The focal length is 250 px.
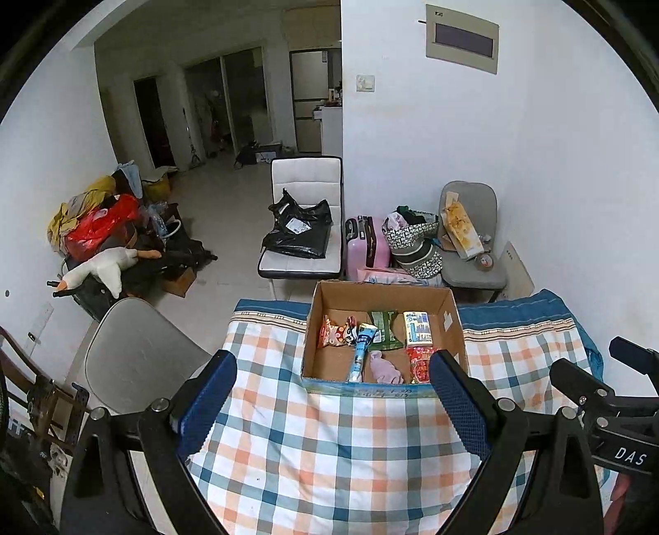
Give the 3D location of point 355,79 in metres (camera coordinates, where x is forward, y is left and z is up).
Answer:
(0.912, -0.118, 0.938)

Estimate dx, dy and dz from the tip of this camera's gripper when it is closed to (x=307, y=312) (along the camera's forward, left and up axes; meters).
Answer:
(0.553, 0.062, -0.055)

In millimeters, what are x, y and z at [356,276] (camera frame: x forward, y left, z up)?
(1358, -140, 15)

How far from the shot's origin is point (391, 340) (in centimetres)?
56.8

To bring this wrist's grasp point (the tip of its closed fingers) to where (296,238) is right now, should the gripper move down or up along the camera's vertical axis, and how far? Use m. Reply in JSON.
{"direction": "up", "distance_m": 0.248}

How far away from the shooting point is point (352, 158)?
4.055 ft

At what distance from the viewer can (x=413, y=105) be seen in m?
0.979

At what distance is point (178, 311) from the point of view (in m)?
1.594

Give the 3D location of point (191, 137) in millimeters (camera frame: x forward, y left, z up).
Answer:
(3467, 2444, 2494)

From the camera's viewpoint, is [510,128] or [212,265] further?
[212,265]

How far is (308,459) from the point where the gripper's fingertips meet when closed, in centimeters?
42.4

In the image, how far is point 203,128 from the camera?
12.288ft

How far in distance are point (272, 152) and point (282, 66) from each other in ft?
4.643

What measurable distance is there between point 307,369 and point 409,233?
0.887 m

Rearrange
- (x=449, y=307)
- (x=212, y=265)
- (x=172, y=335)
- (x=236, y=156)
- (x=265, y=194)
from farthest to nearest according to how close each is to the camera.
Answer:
(x=236, y=156) → (x=265, y=194) → (x=212, y=265) → (x=172, y=335) → (x=449, y=307)

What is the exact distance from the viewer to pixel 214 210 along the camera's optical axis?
2557mm

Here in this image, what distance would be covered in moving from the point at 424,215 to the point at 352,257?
0.503 metres

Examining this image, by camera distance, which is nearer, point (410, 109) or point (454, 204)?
point (410, 109)

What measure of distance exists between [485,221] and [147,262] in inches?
85.24

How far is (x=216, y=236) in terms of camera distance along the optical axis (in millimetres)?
2201

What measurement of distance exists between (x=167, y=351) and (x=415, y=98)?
1.511m

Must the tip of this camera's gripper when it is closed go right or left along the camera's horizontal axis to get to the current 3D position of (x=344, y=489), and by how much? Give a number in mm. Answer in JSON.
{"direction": "right", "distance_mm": 28}

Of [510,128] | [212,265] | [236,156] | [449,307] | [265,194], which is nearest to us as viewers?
[449,307]

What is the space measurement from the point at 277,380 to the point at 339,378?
13.9 cm

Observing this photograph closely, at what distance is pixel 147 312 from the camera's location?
0.662 meters

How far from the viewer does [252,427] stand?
0.450 m

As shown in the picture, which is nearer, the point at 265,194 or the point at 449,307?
the point at 449,307
